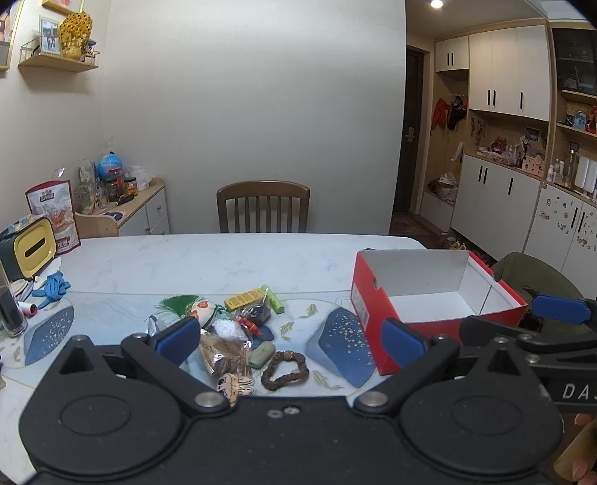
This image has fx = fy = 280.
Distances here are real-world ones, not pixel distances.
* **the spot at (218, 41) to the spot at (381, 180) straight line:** 1.17 meters
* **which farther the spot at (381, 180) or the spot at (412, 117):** the spot at (412, 117)
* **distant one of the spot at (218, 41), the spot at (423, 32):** the spot at (423, 32)
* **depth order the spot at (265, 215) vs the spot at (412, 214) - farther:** the spot at (412, 214)
